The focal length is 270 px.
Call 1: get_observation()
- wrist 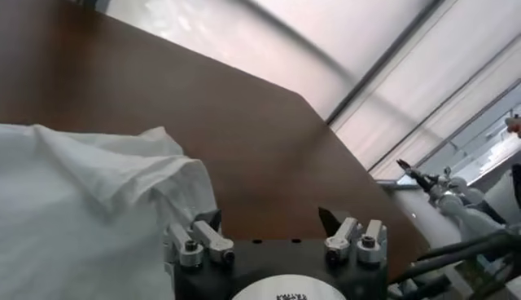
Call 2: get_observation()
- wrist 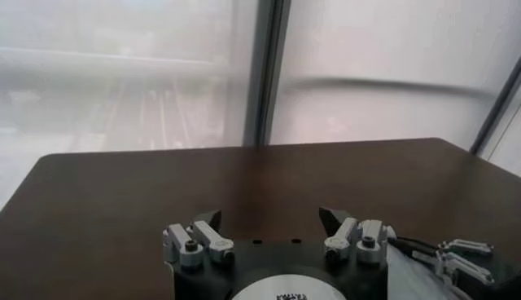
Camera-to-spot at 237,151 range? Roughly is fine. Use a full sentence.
Relative to the camera, the spot at 237,151 sits at a depth of 68 centimetres.
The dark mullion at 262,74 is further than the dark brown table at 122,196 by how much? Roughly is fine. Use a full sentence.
Relative to the dark brown table at 122,196, the dark mullion at 262,74 is further back by 35 centimetres.
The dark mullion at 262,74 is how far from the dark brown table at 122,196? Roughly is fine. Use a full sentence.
A string stretched from the dark brown table at 122,196 to the dark mullion at 262,74 would measure 54 centimetres.
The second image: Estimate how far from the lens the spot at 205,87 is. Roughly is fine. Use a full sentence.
The distance from the camera to the spot at 205,87 is 80 centimetres.
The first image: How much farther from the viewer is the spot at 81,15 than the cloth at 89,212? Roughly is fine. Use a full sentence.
With the cloth at 89,212 set to zero depth, the spot at 81,15 sits at 22 centimetres.
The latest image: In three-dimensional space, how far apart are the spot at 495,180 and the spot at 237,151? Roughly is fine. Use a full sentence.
The Euclidean distance from the spot at 495,180 to the spot at 237,151 measures 70 centimetres.
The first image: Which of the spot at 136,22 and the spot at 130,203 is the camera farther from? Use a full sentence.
Of the spot at 136,22 and the spot at 130,203, the one farther from the camera is the spot at 136,22.
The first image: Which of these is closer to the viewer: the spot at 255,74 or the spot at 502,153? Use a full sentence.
Between the spot at 502,153 and the spot at 255,74, the nearer to the camera turns out to be the spot at 255,74.
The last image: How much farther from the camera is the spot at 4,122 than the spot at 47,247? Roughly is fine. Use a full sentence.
How much farther the spot at 4,122 is than the spot at 47,247 from the camera: 29 centimetres.
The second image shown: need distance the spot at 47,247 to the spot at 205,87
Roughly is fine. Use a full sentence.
The distance separating the spot at 47,247 and the spot at 205,87 is roughly 55 centimetres.
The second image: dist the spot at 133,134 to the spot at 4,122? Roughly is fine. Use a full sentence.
A string stretched from the spot at 133,134 to the spot at 4,122 would measure 29 centimetres.
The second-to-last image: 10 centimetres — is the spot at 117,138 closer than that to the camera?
no
